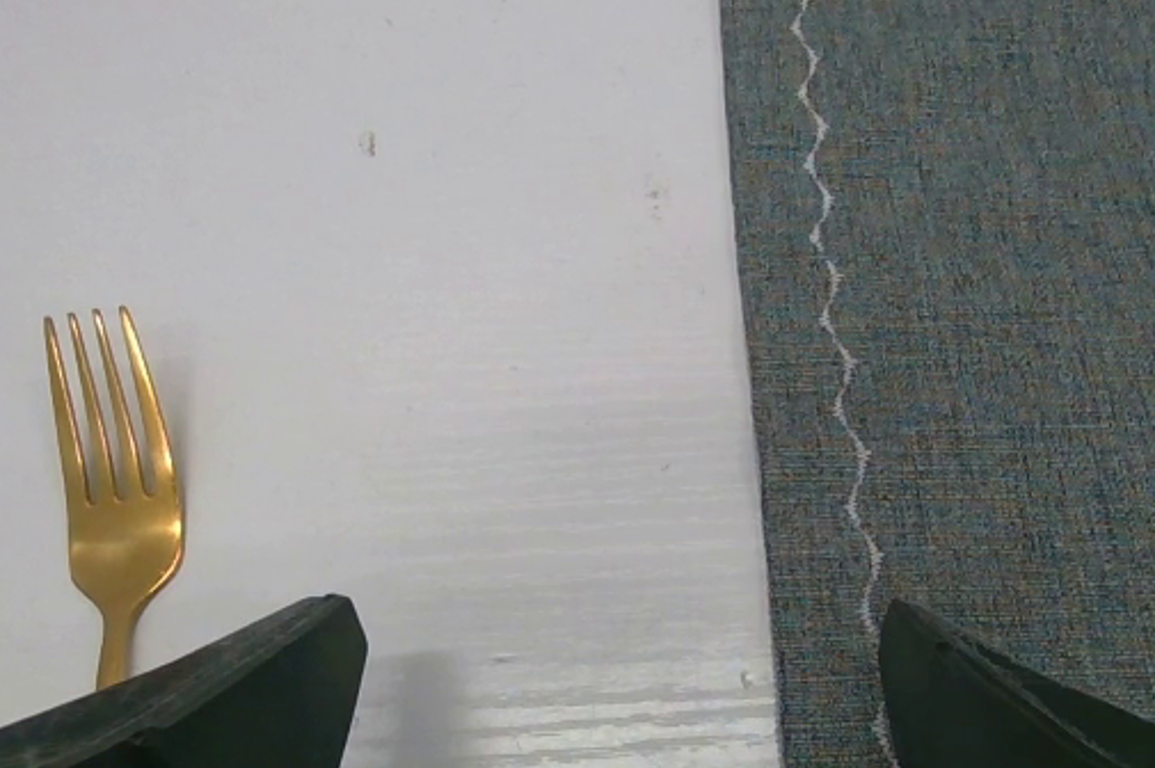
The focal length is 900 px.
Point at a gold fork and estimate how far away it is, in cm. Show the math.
Pixel: (126, 524)
Endpoints: (67, 502), (178, 490)
Span in pixels = √((178 - 67)² + (502 - 490)²) = 112 px
Real span ≈ 2.3 cm
Distance = focal length × real span / span in pixels = 900 × 2.3 / 112 = 18.5 cm
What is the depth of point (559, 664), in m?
0.18
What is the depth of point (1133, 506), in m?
0.19
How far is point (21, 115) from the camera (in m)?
0.23
